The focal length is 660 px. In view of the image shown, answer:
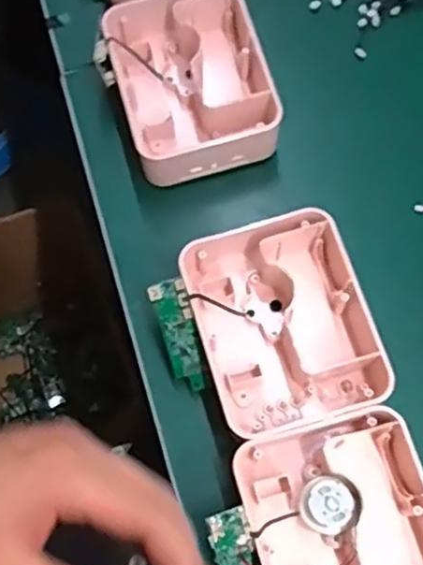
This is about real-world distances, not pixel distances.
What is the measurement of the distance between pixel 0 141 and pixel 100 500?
3.325 feet

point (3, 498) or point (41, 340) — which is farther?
point (41, 340)

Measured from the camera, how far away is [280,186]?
48.2 cm

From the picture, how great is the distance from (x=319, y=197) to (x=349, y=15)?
148 mm

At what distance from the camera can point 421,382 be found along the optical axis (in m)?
0.418

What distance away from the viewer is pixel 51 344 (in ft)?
3.755

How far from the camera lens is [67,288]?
116.2cm

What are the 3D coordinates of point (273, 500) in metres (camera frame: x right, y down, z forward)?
(0.037, 0.130, 0.387)

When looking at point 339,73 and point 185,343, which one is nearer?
point 185,343

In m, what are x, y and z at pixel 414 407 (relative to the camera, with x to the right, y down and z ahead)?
(0.125, 0.078, 0.413)

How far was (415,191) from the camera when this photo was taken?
490 millimetres

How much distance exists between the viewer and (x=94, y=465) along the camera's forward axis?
0.254m

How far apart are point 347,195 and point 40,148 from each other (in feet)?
2.797

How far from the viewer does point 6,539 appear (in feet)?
0.795

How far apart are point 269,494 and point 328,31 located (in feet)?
1.119

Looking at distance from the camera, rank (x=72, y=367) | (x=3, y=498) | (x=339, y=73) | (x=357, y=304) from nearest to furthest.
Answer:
1. (x=3, y=498)
2. (x=357, y=304)
3. (x=339, y=73)
4. (x=72, y=367)

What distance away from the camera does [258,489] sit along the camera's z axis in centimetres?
38.8

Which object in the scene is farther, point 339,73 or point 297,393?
point 339,73

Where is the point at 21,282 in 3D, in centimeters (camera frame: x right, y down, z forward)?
(-31.0, 0.3, 106.9)

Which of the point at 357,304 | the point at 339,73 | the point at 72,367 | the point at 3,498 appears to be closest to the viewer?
the point at 3,498

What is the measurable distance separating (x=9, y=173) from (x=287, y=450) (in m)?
0.961

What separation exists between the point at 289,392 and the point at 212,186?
0.521 ft

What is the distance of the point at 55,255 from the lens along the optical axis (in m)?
1.170
